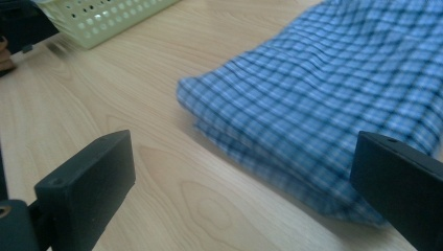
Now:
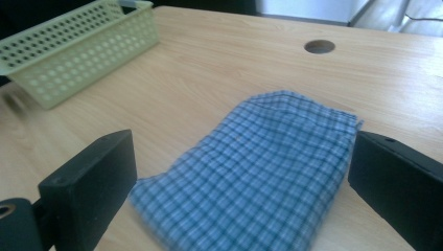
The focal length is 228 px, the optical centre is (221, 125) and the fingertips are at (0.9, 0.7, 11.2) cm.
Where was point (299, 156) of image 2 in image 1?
[405, 37]
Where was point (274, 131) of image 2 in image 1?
[360, 23]
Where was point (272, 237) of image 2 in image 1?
[375, 128]
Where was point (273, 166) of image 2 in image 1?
[364, 55]
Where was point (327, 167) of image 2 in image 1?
out of view
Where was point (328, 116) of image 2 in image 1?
out of view
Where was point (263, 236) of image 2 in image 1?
[361, 127]
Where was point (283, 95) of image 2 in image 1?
out of view
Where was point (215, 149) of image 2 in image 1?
[281, 46]
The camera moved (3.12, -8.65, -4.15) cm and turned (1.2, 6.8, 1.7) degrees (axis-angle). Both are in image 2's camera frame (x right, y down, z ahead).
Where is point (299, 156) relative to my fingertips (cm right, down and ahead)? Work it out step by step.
In image 1: (405, 37)
Lens distortion: small
Corrected for the turn = (405, 37) rotated by (-1.2, -6.8, -1.7) degrees = (361, 45)
Shift in y = 45 − 156 = -111 px
Pixels from centre = 45 − 125 = -80 px
Depth = (focal length × move down − pixels from centre × move ahead) ÷ shift = (228 × (-8.65) − (-80) × (-4.15)) ÷ (-111) = (-1972.2 − 332) ÷ (-111) = -2304.2 ÷ (-111) = 20.8 cm
Right of the camera = (x − centre x) × depth ÷ focal length = (299 − 221) × 20.8 ÷ 228 = 7.1 cm
Down from the camera = (y − centre y) × depth ÷ focal length = (156 − 125) × 20.8 ÷ 228 = 2.8 cm
From the fingertips = (right, down, depth) − fingertips = (7.1, 2.8, 20.8) − (0.9, 0.7, 11.2) = (6.2, 2.1, 9.6) cm
Between the fingers? no
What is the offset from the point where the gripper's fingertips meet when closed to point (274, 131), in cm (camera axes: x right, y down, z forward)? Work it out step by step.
In image 1: (360, 23)
Lens distortion: small
Corrected for the turn = (360, 23) rotated by (-1.2, -6.8, -1.7) degrees = (321, 31)
Shift in y = 31 − 131 = -100 px
Pixels from centre = 31 − 125 = -94 px
Depth = (focal length × move down − pixels from centre × move ahead) ÷ shift = (228 × (-8.65) − (-94) × (-4.15)) ÷ (-100) = (-1972.2 − 390.1) ÷ (-100) = -2362.3 ÷ (-100) = 23.6 cm
Right of the camera = (x − centre x) × depth ÷ focal length = (274 − 221) × 23.6 ÷ 228 = 5.5 cm
Down from the camera = (y − centre y) × depth ÷ focal length = (131 − 125) × 23.6 ÷ 228 = 0.6 cm
From the fingertips = (right, down, depth) − fingertips = (5.5, 0.6, 23.6) − (0.9, 0.7, 11.2) = (4.6, -0.1, 12.4) cm
Between the fingers? no
